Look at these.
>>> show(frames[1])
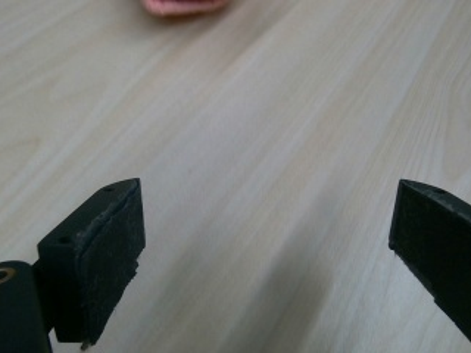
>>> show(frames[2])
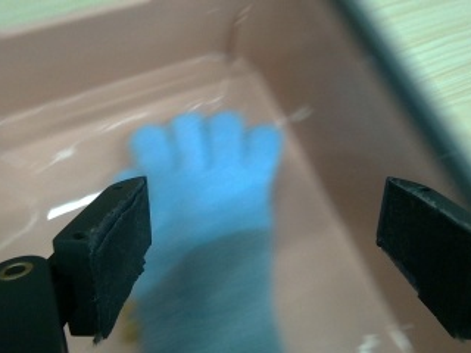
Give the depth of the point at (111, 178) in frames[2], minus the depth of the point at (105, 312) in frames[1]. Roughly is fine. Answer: 4 in.
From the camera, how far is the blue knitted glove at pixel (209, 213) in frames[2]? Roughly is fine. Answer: 7 in.
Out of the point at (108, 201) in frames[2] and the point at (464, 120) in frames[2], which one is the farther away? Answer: The point at (464, 120) in frames[2].
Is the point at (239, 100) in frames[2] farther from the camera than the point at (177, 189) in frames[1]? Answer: Yes.
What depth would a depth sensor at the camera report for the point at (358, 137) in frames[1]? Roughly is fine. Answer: 6 in.
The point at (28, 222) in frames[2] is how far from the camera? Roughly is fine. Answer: 7 in.
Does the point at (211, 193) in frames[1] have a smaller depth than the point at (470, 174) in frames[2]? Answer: No.
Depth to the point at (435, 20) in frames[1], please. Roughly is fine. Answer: 8 in.
